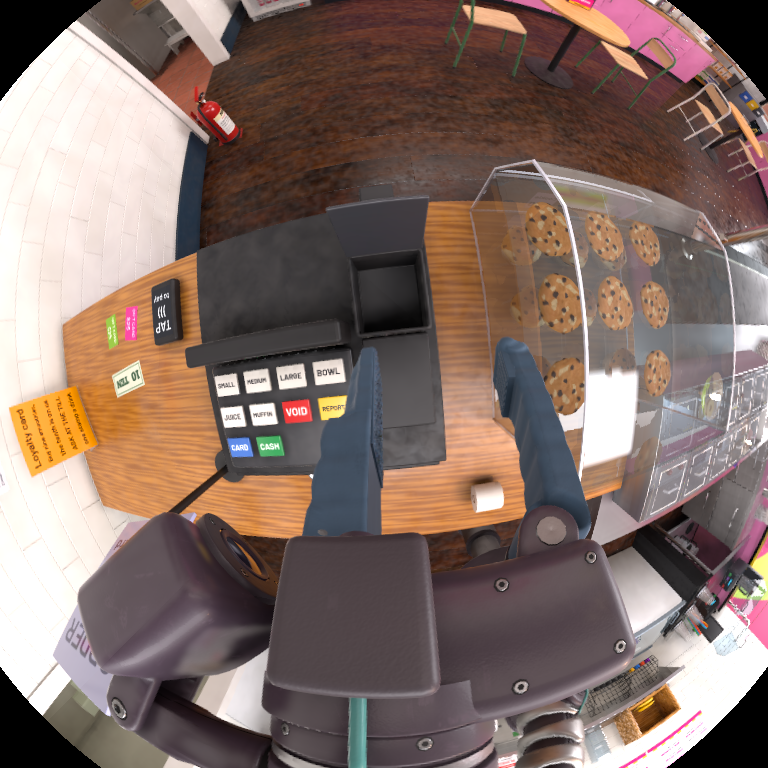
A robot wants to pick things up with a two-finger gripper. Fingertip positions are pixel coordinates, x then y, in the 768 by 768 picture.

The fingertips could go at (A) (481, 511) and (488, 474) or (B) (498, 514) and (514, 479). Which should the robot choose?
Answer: A

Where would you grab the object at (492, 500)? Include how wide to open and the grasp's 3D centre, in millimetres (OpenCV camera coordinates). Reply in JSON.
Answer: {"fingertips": [[468, 501], [503, 485]], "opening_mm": 77, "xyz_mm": [203, 219, 520]}

